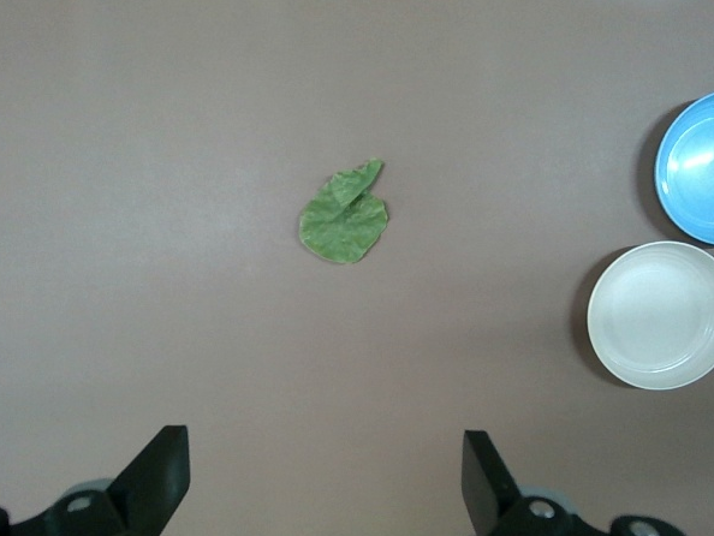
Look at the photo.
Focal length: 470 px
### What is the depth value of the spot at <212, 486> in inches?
26in.

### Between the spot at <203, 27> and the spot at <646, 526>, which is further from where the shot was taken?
The spot at <203, 27>.

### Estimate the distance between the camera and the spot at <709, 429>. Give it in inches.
25in.

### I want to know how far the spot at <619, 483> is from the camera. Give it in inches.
25in.

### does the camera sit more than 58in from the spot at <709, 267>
No.

